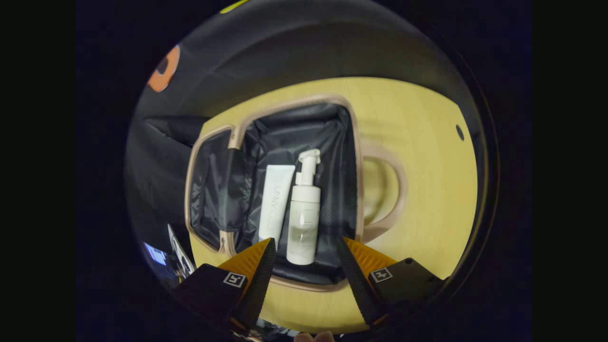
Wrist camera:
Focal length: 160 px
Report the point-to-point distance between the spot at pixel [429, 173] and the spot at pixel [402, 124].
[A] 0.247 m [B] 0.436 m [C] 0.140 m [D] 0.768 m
C

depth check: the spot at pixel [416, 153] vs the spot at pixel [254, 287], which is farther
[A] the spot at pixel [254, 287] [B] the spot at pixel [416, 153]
B

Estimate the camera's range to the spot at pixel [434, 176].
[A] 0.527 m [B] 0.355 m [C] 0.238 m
C

